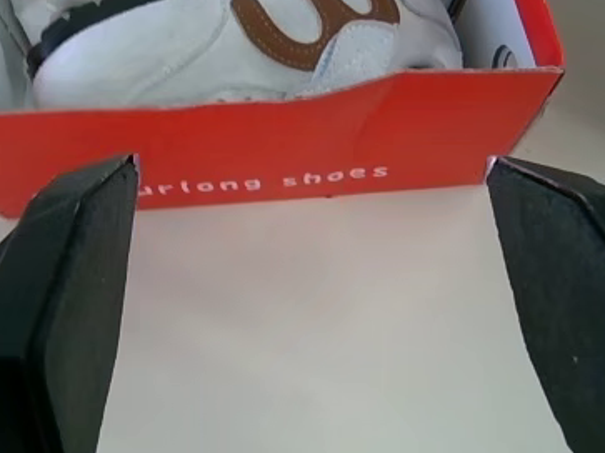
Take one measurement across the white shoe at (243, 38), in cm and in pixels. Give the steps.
Real size ≈ 14.8 cm
Edge pixels: (32, 73), (443, 6)
Size in the image = √((443 - 32)² + (73 - 6)²) = 416 px
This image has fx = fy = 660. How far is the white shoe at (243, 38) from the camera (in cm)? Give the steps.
Distance = focal length × real size / size in the image = 660 × 14.8 / 416 = 23.5 cm
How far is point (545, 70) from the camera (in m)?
0.181
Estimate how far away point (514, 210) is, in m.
0.097
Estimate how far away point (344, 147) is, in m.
0.205
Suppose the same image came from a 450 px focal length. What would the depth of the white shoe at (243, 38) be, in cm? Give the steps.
Distance = focal length × real size / size in the image = 450 × 14.8 / 416 = 16.0 cm
